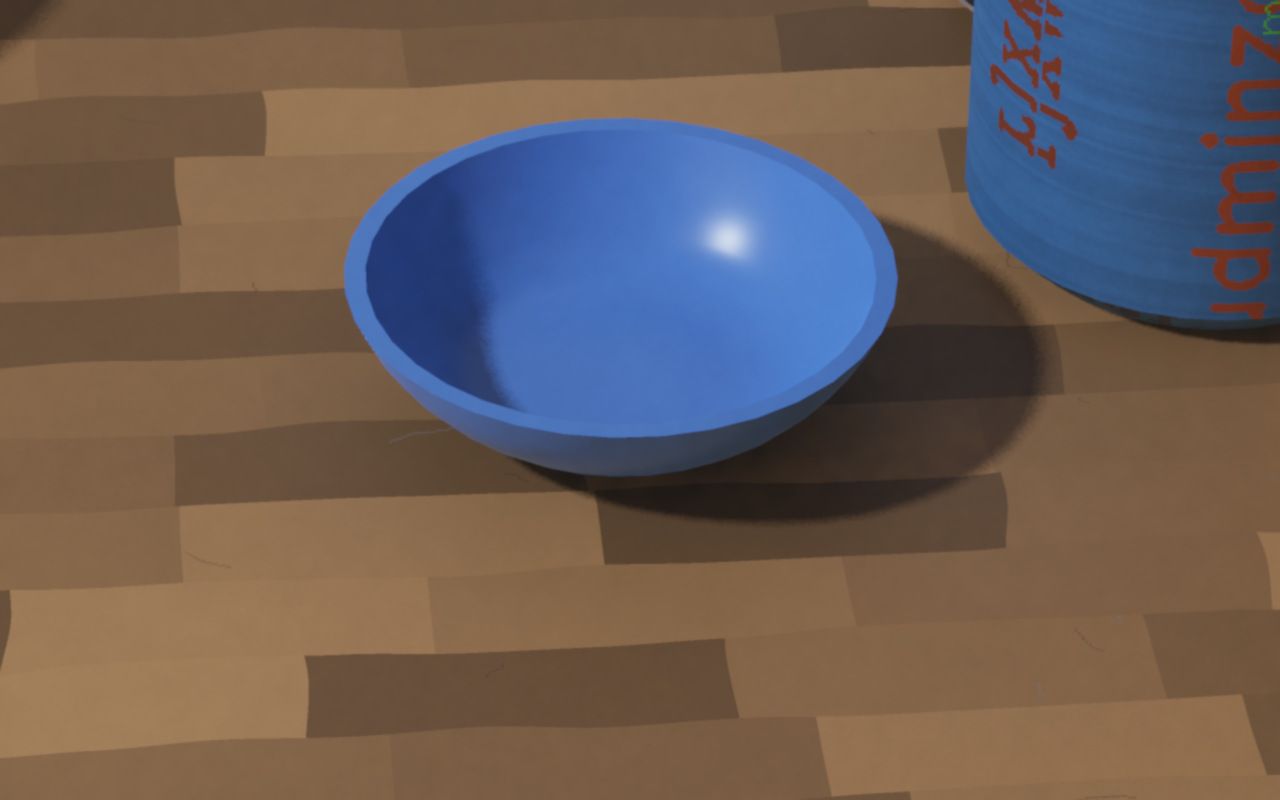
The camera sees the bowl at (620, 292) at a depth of 86.7 cm.
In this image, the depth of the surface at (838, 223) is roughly 85.6 cm.
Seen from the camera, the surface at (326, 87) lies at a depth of 91.7 cm.
